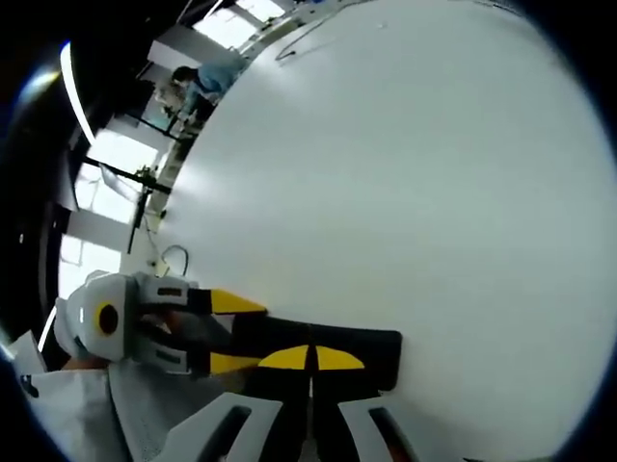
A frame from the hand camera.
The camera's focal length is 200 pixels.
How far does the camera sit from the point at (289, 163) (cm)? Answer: 21.3 centimeters
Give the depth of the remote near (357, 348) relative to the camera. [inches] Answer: 4.2 inches
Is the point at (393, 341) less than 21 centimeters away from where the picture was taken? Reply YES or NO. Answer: YES
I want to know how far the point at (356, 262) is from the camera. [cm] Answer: 13.9 centimeters
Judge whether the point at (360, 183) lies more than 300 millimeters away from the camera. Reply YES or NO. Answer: NO
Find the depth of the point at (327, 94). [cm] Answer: 21.1 centimeters
